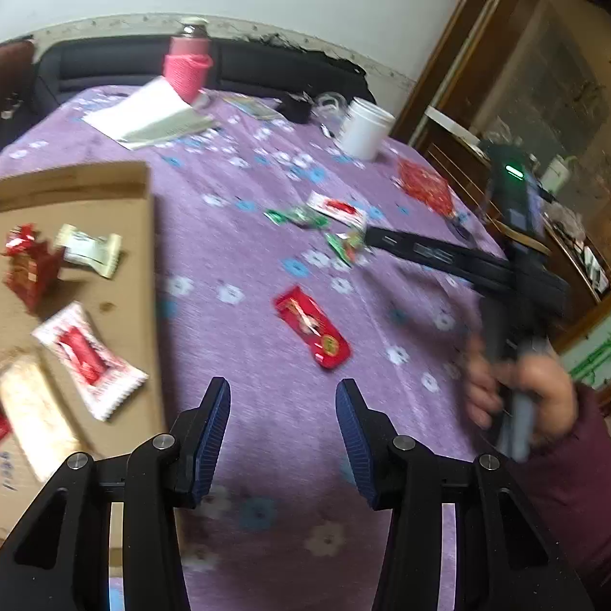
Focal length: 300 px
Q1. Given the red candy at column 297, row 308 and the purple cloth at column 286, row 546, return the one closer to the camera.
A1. The purple cloth.

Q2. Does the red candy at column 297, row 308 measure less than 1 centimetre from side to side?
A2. Nope.

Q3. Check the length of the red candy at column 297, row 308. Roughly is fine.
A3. 7 centimetres.

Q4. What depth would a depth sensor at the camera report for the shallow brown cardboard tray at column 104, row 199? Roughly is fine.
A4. 24 centimetres.

